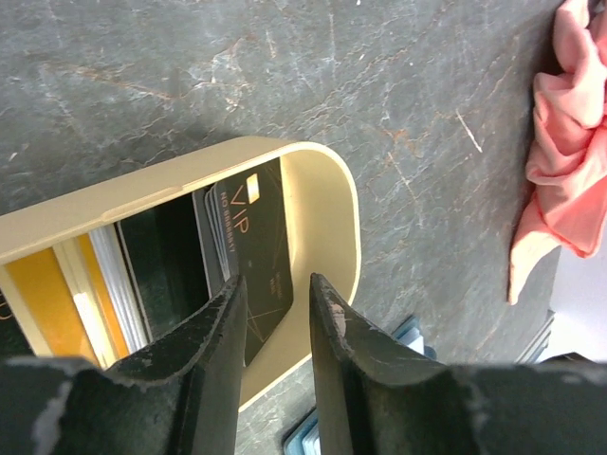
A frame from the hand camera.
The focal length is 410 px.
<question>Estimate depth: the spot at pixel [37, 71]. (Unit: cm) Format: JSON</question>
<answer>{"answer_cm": 12.6}</answer>
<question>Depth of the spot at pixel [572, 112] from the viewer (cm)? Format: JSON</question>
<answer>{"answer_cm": 38.2}</answer>
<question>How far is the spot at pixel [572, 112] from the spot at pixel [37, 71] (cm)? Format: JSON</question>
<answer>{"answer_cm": 42.0}</answer>
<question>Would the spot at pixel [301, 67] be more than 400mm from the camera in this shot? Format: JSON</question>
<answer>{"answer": false}</answer>
